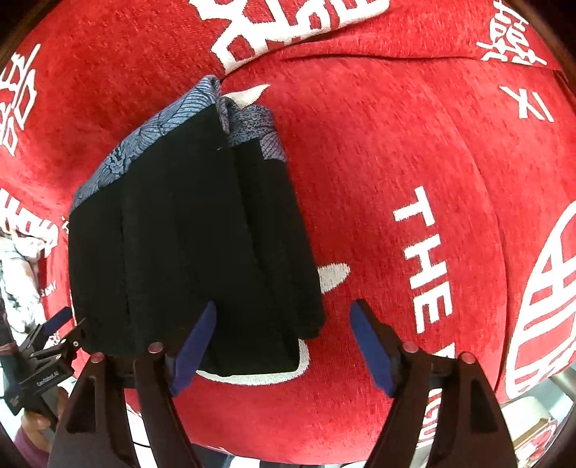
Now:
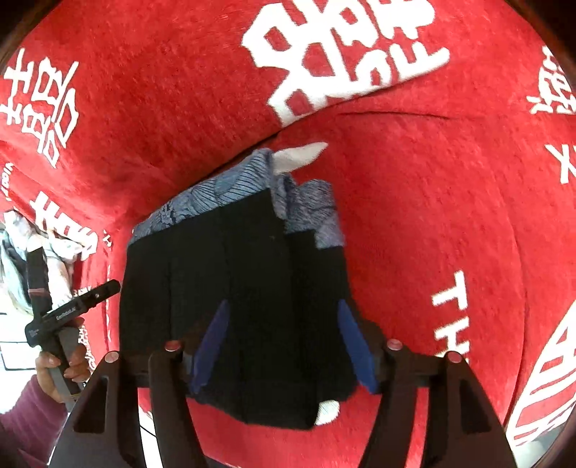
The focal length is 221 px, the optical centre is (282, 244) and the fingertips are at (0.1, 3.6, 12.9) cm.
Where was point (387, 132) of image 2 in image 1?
[329, 71]
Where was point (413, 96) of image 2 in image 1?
[355, 39]
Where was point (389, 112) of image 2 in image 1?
[332, 55]
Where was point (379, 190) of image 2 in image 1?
[323, 118]
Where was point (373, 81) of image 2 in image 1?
[312, 25]
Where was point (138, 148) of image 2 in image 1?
[90, 113]
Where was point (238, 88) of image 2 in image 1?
[183, 40]
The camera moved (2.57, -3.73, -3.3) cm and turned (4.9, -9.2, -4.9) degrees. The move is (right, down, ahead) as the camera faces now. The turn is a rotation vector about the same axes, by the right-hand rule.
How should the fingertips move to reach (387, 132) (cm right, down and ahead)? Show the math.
Same point in image 1: (329, 71)
Lens distortion: too large to triangulate
Estimated depth ≈ 19.0 cm
Right of the camera ≈ 10.8 cm
Down from the camera ≈ -11.6 cm
From the fingertips = (right, down, depth) - fingertips = (10.8, -11.6, 19.0) - (0.1, 3.6, 12.9) = (10.7, -15.2, 6.1) cm
If I closed now, would that point be between the fingertips? no
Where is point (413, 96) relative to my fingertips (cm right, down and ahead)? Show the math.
Same point in image 1: (355, 39)
Lens distortion: too large to triangulate
Estimated depth ≈ 16.0 cm
Right of the camera ≈ 13.6 cm
Down from the camera ≈ -15.4 cm
From the fingertips = (right, down, depth) - fingertips = (13.6, -15.4, 16.0) - (0.1, 3.6, 12.9) = (13.5, -19.0, 3.1) cm
If I closed now, would that point be between the fingertips? no
